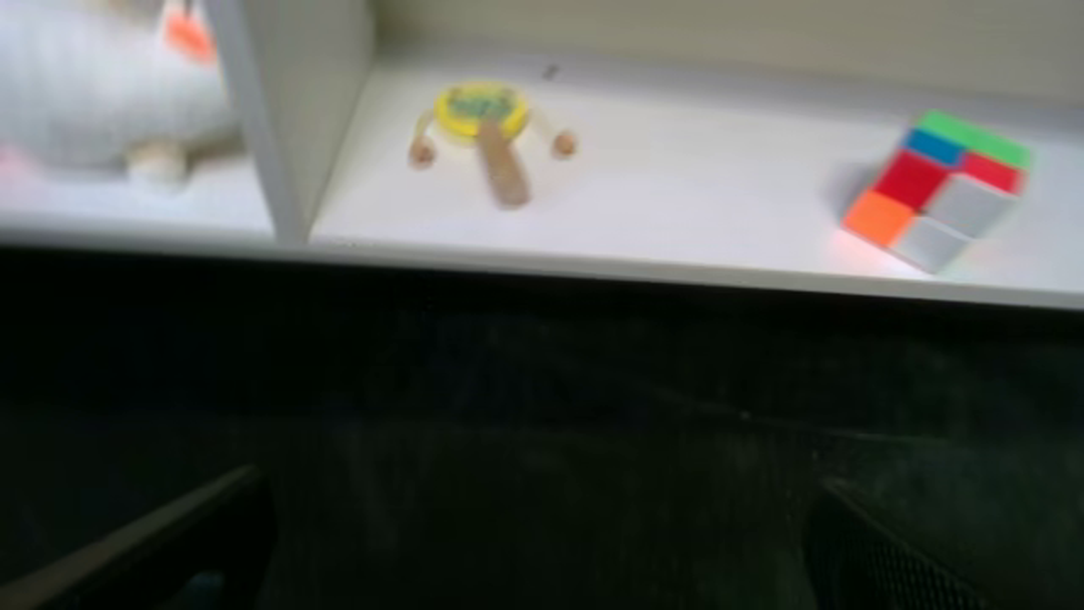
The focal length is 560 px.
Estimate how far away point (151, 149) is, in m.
0.23
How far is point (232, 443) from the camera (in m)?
0.27
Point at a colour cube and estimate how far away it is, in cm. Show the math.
Pixel: (945, 188)
Edges: (895, 155), (989, 228)
Apparent size = √((989 − 895)² + (228 − 155)²) = 119 px
Physical size ≈ 5.1 cm
Depth = focal length × physical size / apparent size = 560 × 5.1 / 119 = 24.0 cm
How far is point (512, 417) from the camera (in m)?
0.29
